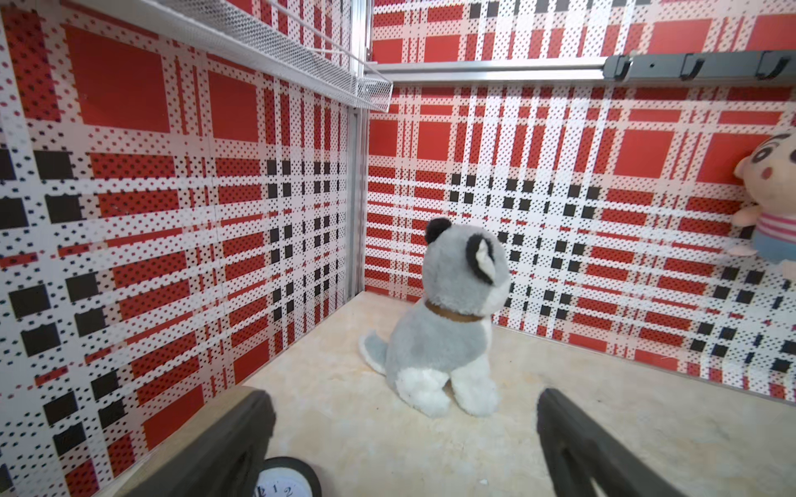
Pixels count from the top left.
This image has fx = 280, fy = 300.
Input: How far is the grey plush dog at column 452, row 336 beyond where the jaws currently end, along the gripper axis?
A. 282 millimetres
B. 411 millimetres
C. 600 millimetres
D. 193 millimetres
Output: D
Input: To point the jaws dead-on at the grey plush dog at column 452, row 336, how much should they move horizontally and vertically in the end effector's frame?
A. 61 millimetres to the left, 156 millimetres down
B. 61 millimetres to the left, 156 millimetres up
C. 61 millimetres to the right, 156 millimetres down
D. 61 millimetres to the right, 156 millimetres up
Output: C
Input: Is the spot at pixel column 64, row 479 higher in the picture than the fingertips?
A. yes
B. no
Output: B
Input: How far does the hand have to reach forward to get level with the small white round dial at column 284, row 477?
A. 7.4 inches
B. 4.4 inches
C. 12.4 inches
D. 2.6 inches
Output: D
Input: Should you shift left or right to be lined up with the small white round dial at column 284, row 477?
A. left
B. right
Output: A
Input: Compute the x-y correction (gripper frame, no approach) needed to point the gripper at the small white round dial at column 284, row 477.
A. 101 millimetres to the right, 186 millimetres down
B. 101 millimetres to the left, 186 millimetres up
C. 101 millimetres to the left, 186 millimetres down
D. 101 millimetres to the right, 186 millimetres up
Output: C
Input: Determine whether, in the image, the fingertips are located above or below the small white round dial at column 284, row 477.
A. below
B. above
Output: B
